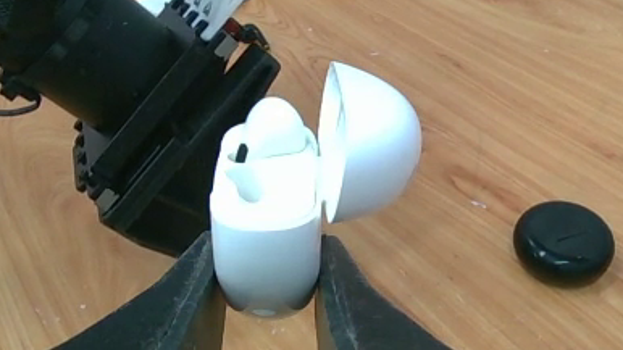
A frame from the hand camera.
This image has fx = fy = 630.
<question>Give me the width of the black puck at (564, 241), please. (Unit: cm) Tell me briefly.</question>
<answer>I'd say 4.8cm.</answer>
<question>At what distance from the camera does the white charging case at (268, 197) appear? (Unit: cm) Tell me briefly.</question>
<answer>Approximately 11.2cm.</answer>
